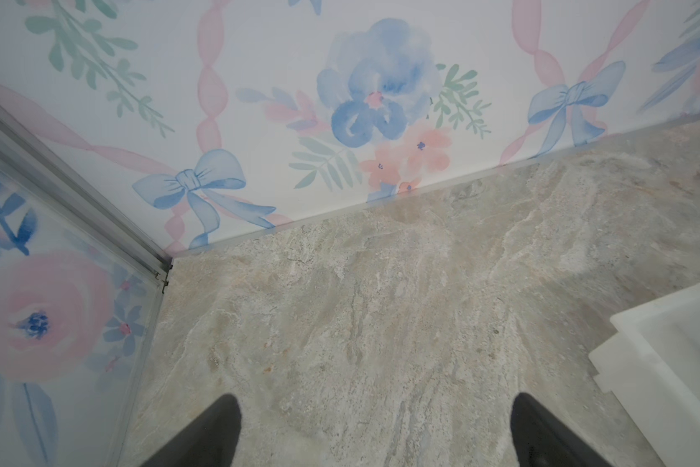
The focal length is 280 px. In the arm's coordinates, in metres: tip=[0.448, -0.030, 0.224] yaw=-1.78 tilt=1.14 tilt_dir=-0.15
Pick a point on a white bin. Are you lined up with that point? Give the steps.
White bin: at (689, 365)
Where the gripper would land if it went straight down: (410, 449)
Gap right in the image ≈ 0.258 m
Gap up in the image ≈ 0.055 m
Image right, in the arm's axes = (cos(yaw), sin(yaw)) = (cos(-1.78), sin(-1.78)) = (-0.208, -0.978)
Image up, in the arm's axes = (-sin(yaw), cos(yaw)) = (0.978, -0.208)
Move = gap right · image right + gap up · image up = 0.258 · (-0.208, -0.978) + 0.055 · (0.978, -0.208) = (0.000, -0.264) m
Target = tip + move = (0.448, -0.030) + (0.000, -0.264) = (0.448, -0.294) m
Length of the move = √(0.000² + (-0.264)²) = 0.264 m
Lined up (within 0.02 m)? 0.264 ≥ 0.02, so no
